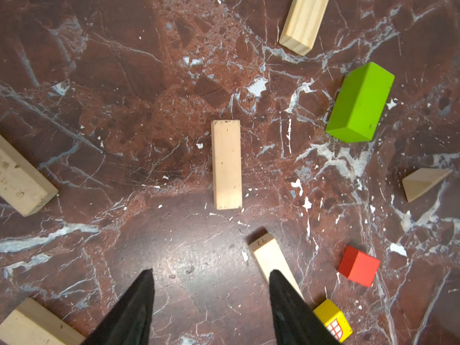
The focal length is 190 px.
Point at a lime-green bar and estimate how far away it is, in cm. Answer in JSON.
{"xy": [363, 95], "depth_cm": 17.6}
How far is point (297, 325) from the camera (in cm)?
6.3
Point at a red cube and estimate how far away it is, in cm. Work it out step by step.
Pixel: (359, 265)
Endpoints: (353, 280), (364, 252)
Apparent span = sqrt((364 - 353)^2 + (280 - 252)^2) = 30 px
Real span ≈ 3.0 cm
Depth = focal length * real span / apparent span = 190 * 3.0 / 30 = 19.0 cm
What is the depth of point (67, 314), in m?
0.174
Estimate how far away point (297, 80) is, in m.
0.196
